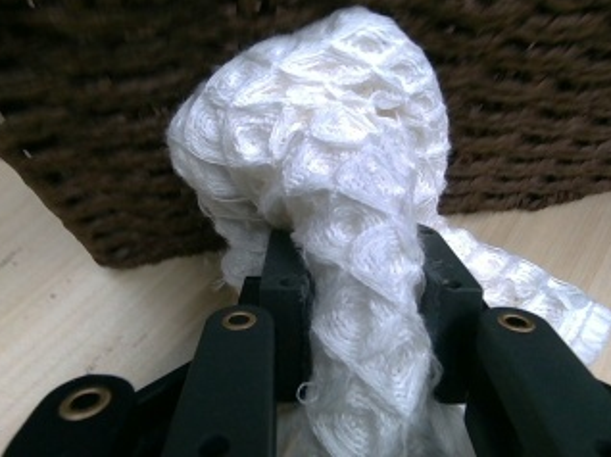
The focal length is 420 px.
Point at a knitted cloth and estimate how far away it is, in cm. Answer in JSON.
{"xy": [308, 135], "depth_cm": 7.7}
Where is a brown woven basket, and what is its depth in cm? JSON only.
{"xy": [583, 77], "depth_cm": 13.4}
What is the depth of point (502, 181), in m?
0.17
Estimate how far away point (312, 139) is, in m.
0.08
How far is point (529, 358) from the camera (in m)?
0.06
